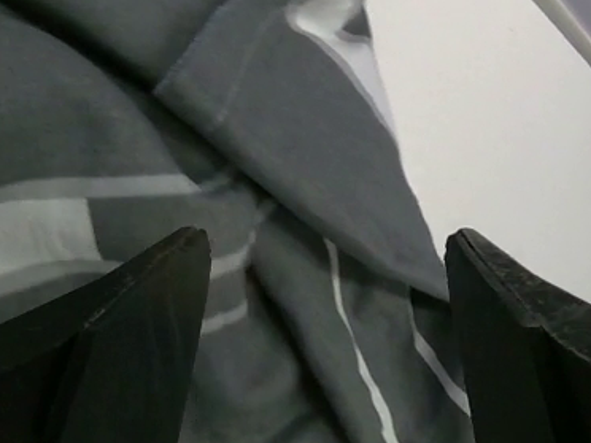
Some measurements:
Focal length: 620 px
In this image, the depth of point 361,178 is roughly 0.248 m.
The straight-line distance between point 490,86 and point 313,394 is 0.225 m.
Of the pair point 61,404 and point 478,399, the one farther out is point 478,399.
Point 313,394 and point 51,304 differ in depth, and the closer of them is point 51,304.
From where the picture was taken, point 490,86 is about 0.384 m away.
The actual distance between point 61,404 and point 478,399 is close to 0.076 m.
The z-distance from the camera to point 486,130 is 0.380 m.
